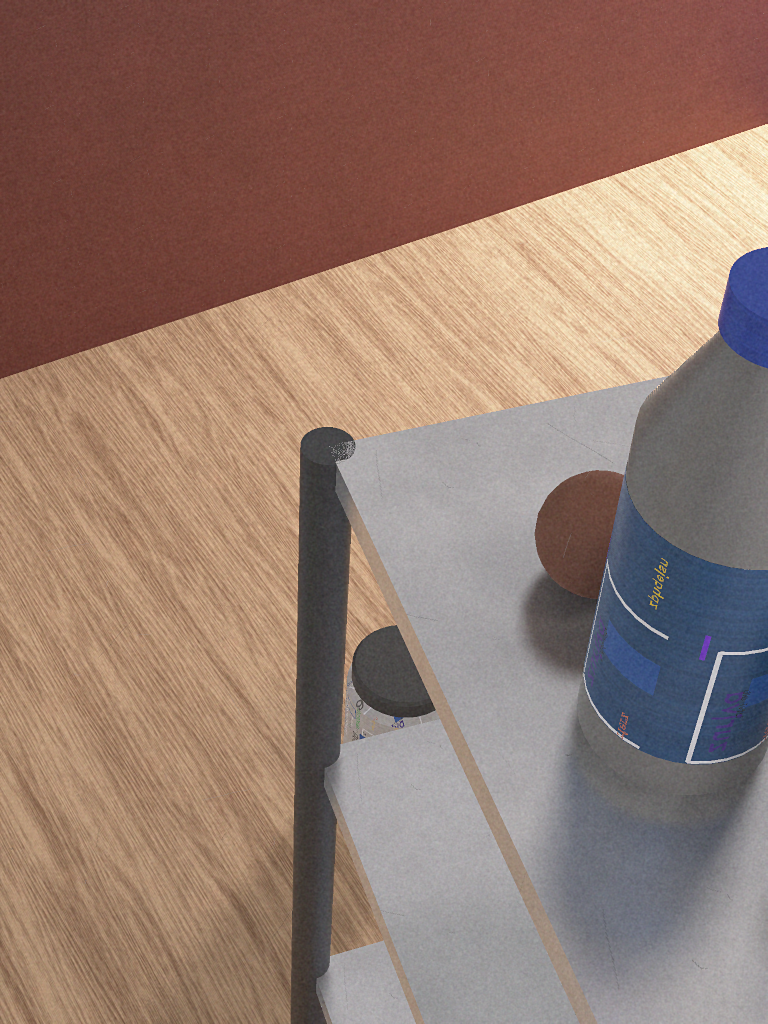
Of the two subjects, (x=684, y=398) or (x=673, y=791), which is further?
(x=673, y=791)

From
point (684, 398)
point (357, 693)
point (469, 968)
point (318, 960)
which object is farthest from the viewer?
point (357, 693)

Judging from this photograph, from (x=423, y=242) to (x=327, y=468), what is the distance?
3.300ft

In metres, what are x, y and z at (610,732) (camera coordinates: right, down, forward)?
(0.064, 0.062, 0.472)

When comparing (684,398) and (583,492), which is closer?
(684,398)

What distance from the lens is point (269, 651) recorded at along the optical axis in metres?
1.194

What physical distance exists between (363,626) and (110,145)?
422mm

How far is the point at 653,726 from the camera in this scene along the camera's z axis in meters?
0.458

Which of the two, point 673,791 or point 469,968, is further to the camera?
point 469,968

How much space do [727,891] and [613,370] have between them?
1004mm

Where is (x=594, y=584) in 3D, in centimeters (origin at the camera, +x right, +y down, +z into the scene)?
(6.4, 2.2, 50.5)

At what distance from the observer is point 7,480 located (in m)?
1.300

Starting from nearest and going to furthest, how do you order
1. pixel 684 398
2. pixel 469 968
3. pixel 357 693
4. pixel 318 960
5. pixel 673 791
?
pixel 684 398
pixel 673 791
pixel 469 968
pixel 318 960
pixel 357 693

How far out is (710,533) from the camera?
402 millimetres

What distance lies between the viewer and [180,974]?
1.015m

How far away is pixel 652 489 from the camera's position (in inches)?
16.10

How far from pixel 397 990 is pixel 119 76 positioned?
74.1 centimetres

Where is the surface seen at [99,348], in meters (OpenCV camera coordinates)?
(-0.241, -0.138, 1.415)

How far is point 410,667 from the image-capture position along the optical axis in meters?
1.049

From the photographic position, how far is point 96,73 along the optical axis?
1241 millimetres

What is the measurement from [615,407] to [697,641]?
17.5cm

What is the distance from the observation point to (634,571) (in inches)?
16.92

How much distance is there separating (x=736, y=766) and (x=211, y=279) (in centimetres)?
103.3
